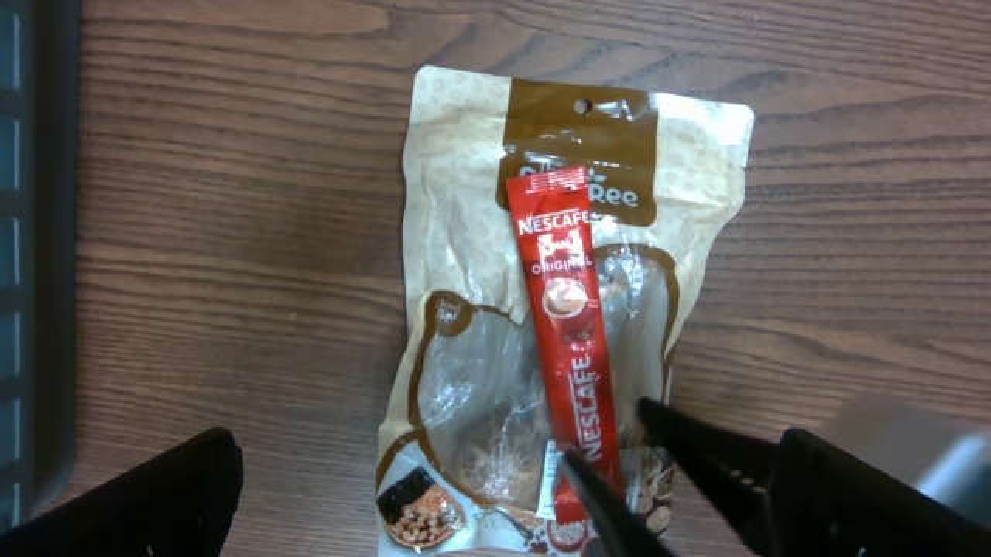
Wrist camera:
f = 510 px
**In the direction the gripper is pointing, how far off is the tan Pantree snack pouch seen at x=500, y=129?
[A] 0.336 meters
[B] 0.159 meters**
B

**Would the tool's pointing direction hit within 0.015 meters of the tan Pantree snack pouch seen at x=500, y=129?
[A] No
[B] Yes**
A

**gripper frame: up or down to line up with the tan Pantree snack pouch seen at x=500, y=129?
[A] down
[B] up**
B

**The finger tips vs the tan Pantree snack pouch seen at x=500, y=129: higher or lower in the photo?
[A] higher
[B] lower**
B

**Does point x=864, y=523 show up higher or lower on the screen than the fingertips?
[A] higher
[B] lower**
B

